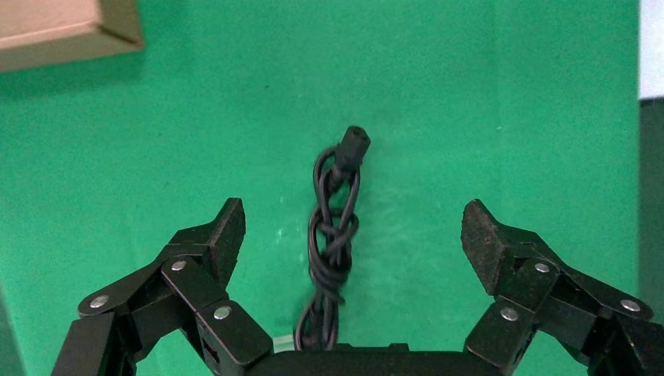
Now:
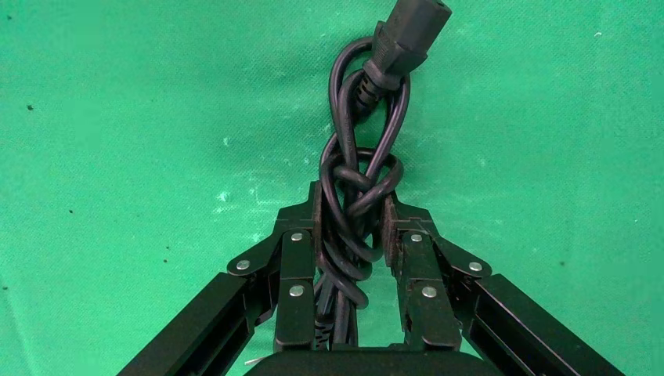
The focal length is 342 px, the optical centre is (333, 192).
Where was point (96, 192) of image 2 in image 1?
hidden
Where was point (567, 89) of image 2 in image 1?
[486, 159]
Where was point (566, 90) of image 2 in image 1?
[486, 160]
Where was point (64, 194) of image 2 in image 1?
hidden
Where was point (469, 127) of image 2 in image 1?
[430, 184]
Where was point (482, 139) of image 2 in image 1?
[438, 191]
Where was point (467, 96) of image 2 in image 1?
[426, 166]
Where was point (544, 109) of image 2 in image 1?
[474, 171]
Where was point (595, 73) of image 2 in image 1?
[502, 150]
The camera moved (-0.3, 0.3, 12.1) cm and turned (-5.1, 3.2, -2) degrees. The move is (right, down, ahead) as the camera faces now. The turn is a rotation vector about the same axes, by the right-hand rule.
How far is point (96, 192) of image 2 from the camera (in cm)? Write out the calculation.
Match in image 1: hidden, so can't triangulate
Depth by eye ~ 18.5 cm
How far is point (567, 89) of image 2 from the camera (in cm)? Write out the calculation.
Match in image 1: (486, 159)
Lens distortion: small
With the camera's turn undone = (486, 159) rotated by (5.1, -3.2, 2) degrees = (467, 134)
Parallax in x = 467 - 567 = -100 px
Pixels from centre = 467 - 333 = 134 px
Depth = (focal length * move right - pixels from centre * move ahead) / parallax = (342 * (-0.3) - 134 * 12.1) / (-100) = (-102.6 - 1621.4) / (-100) = -1724 / (-100) = 17.2 cm
